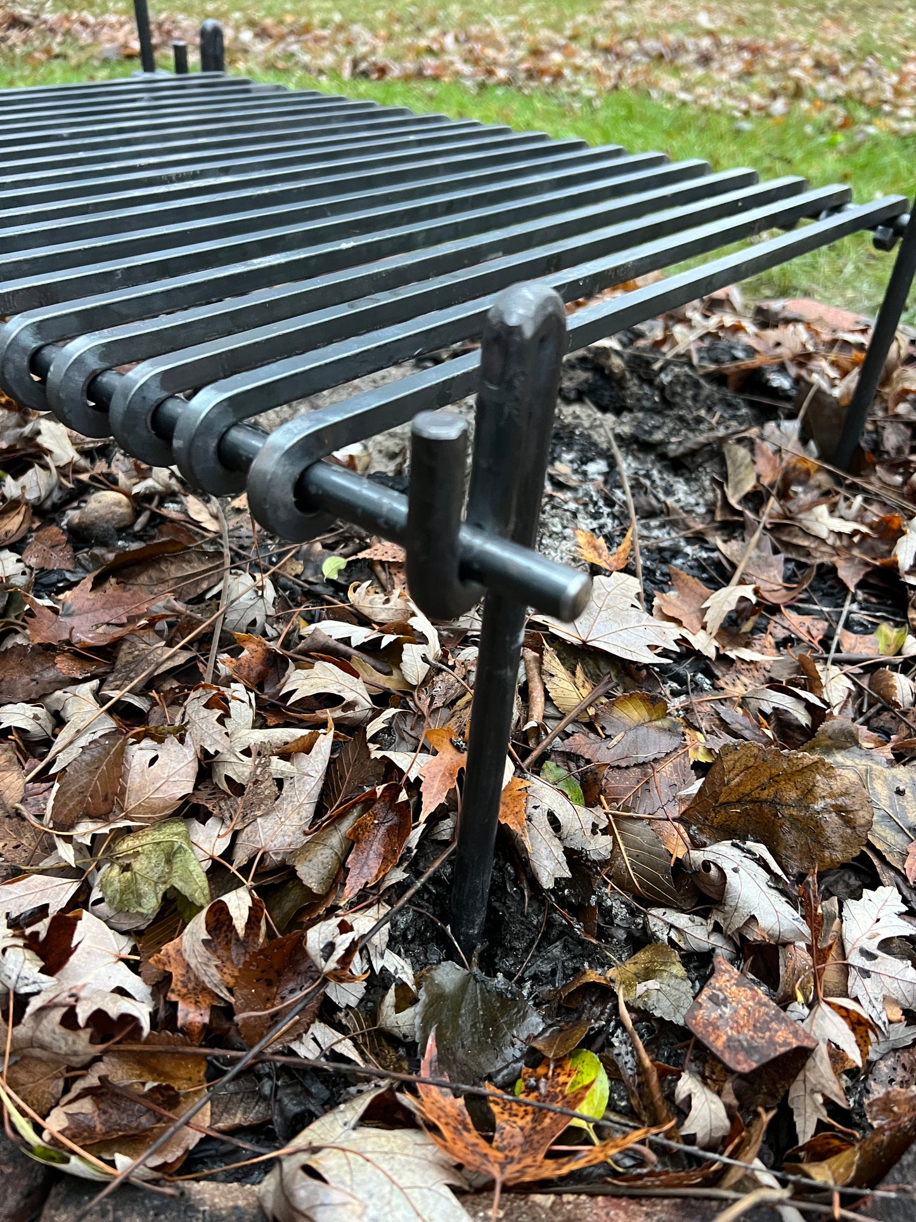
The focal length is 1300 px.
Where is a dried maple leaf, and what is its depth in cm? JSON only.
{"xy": [515, 1127], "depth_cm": 46.8}
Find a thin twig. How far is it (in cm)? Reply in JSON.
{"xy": [265, 1040], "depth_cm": 49.0}
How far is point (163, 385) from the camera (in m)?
0.485
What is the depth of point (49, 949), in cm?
50.5
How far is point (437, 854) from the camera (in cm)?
56.6
